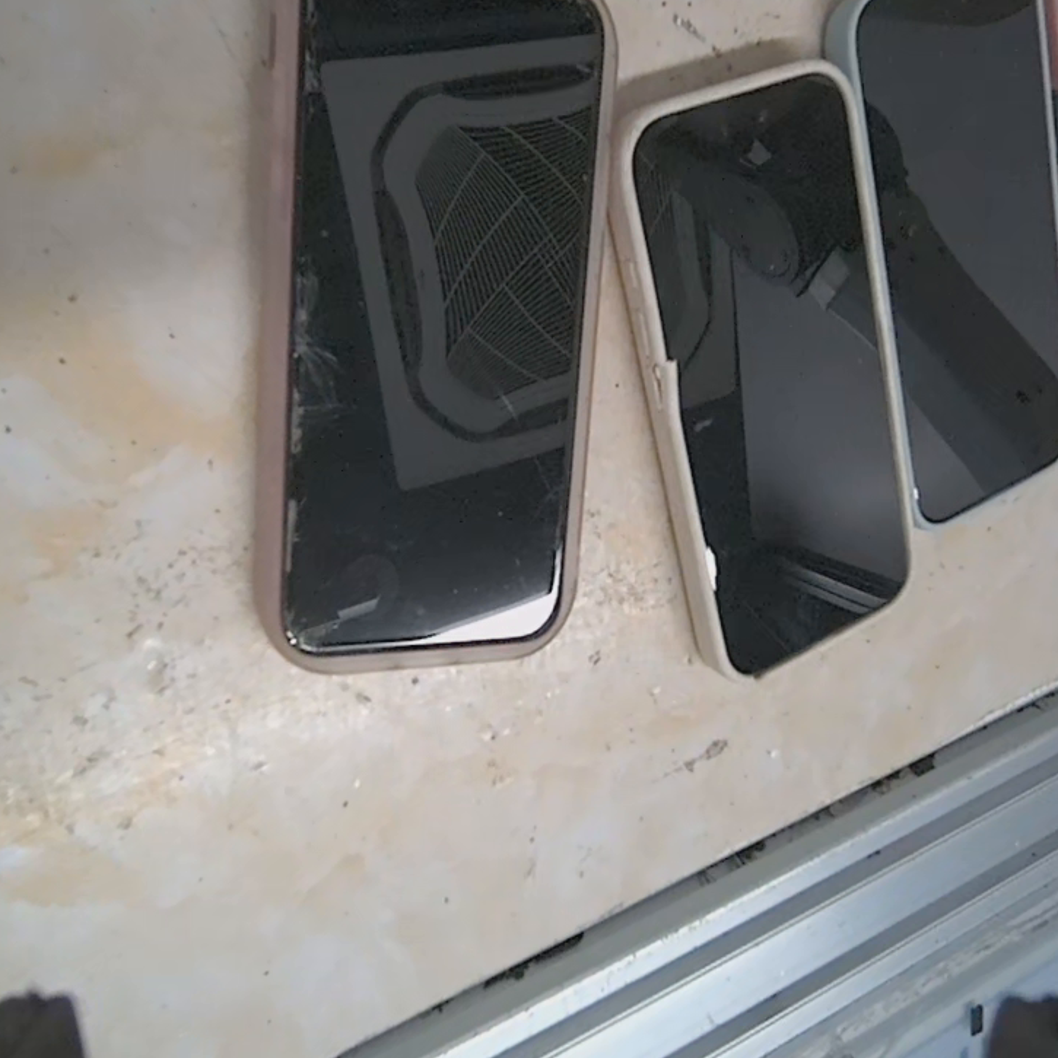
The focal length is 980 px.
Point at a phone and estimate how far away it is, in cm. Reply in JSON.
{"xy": [437, 44], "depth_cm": 21.6}
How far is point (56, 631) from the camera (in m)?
0.21
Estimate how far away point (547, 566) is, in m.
0.25
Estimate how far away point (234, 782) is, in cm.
22.9
